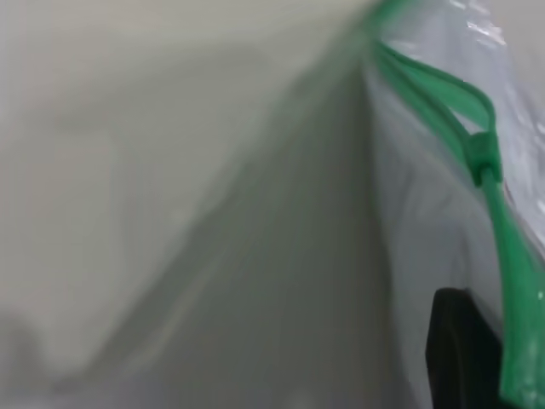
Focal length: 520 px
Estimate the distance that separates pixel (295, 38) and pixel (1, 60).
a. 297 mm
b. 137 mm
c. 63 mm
b
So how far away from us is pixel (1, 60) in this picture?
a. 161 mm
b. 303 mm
a
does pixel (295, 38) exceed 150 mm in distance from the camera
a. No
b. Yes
b
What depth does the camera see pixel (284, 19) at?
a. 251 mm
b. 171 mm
a
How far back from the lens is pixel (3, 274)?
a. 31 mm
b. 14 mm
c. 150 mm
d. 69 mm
c
